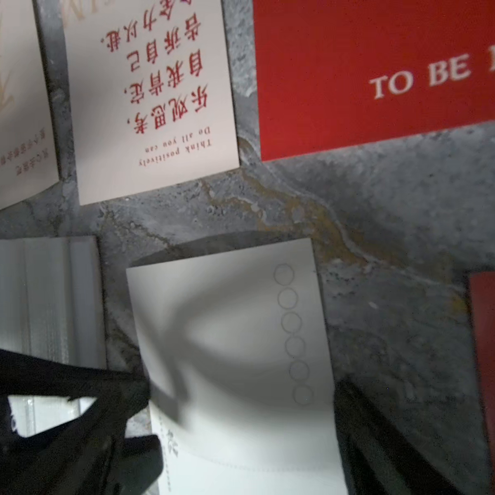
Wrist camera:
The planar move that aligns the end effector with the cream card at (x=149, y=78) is 3.7 centimetres left and 9.4 centimetres up.
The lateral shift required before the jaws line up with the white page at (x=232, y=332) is 0.1 centimetres left.
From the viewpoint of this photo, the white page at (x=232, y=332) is 11.2 centimetres away.
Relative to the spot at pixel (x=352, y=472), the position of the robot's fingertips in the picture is higher.
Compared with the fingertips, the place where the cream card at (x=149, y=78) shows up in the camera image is higher.
